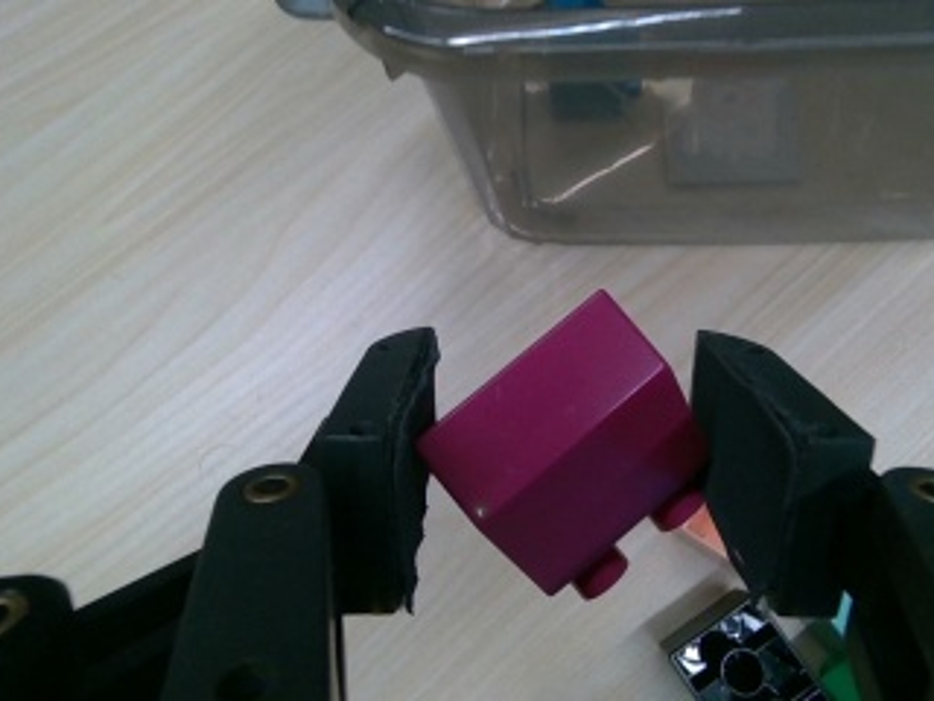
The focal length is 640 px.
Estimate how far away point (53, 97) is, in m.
0.280
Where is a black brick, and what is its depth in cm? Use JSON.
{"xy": [742, 667], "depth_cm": 18.6}
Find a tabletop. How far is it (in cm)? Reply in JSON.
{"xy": [159, 220], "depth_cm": 25.9}
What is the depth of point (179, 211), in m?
0.259
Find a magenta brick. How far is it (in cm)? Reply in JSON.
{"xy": [556, 439], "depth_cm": 8.7}
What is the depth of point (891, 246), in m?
0.234
